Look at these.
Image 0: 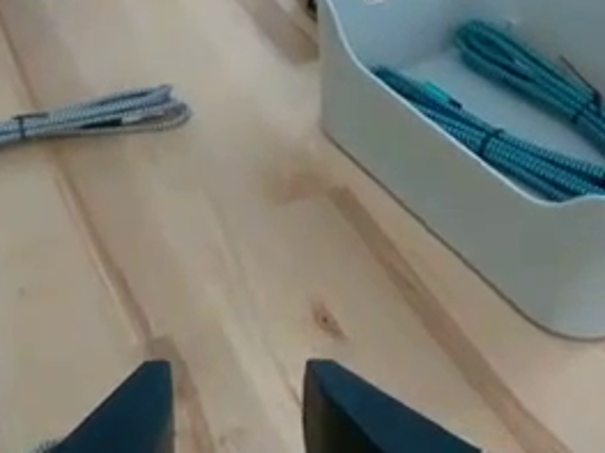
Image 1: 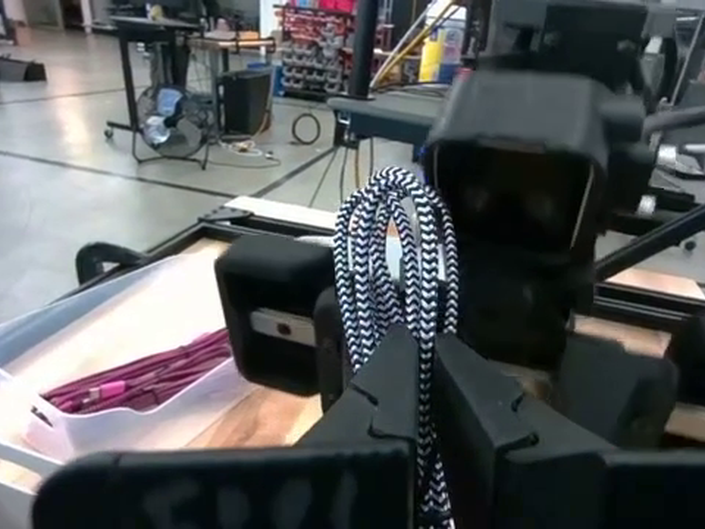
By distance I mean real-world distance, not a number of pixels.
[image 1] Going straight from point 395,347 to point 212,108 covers 4292 mm.
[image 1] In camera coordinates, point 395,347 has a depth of 94 mm.
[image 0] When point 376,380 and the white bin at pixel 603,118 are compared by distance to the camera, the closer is point 376,380.
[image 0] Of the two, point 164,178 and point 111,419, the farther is point 164,178.
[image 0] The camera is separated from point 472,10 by 428 mm.
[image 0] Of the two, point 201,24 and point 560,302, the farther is point 201,24.
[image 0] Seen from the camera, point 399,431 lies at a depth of 86 mm.
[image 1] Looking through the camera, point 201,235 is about 694 mm away.
